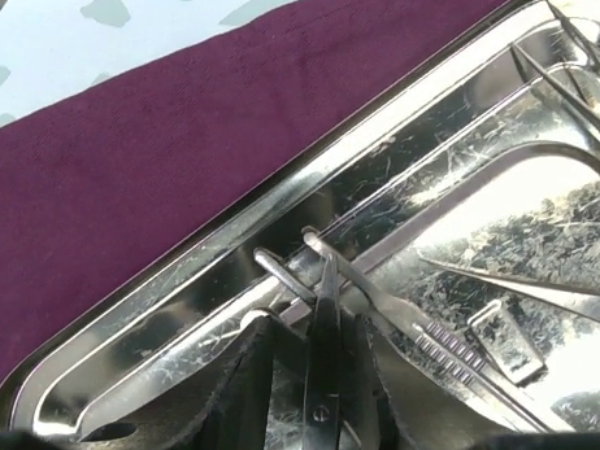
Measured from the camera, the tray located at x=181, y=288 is 6.3 inches away.
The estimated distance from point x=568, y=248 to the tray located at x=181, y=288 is 4.7 inches.
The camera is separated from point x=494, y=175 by 5.8 inches.
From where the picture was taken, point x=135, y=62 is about 6.5 inches away.
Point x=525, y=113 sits 5.8 inches from the camera.
